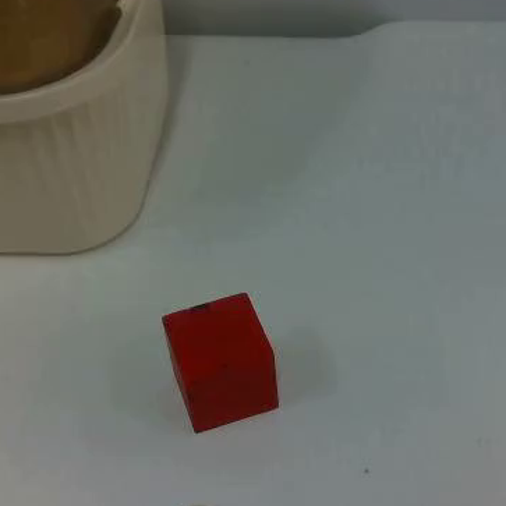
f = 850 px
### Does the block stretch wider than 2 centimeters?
yes

